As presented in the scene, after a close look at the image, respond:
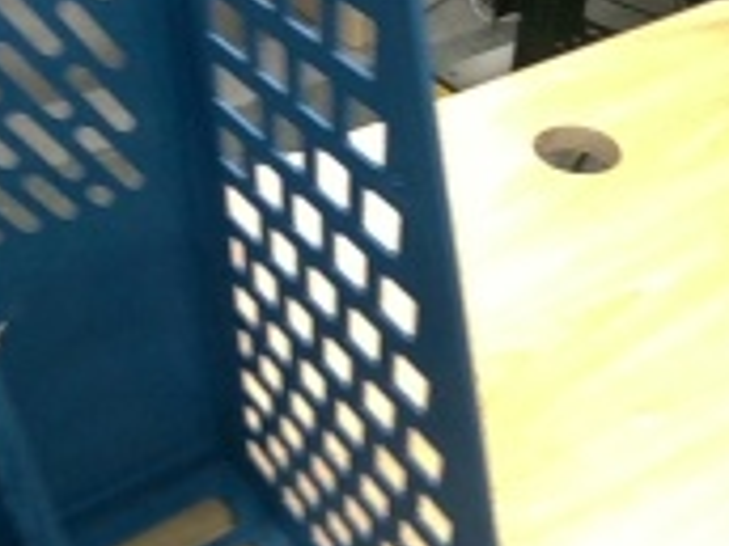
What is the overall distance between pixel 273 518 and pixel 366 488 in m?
0.086

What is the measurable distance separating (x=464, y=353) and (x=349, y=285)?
40 millimetres

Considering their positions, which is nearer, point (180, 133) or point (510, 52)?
point (180, 133)

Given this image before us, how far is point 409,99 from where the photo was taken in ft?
0.527

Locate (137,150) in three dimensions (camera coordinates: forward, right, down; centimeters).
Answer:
(24.5, -6.2, -3.3)

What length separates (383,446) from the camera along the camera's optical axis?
8.96 inches

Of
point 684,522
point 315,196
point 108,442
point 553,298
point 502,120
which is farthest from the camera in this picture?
point 502,120

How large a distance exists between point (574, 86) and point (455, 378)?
0.433m

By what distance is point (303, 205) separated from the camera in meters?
0.223

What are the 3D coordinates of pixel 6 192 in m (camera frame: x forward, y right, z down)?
(0.229, -0.092, -0.021)

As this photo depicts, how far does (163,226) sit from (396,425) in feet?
0.311

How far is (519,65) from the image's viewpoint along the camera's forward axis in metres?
1.689

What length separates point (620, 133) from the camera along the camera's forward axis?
54.0 centimetres

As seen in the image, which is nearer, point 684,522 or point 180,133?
point 180,133

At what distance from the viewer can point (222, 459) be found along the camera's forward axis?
333 millimetres

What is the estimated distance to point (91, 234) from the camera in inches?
9.89

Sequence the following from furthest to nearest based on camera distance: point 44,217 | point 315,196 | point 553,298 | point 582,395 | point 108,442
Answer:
point 553,298
point 582,395
point 108,442
point 44,217
point 315,196

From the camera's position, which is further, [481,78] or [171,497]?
[481,78]

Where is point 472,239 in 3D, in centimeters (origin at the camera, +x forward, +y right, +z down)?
(46.3, 5.3, -1.7)

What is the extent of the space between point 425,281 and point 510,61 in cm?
165.8

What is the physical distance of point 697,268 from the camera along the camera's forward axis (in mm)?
451

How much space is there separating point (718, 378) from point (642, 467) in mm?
63

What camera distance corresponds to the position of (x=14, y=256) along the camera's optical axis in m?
0.241
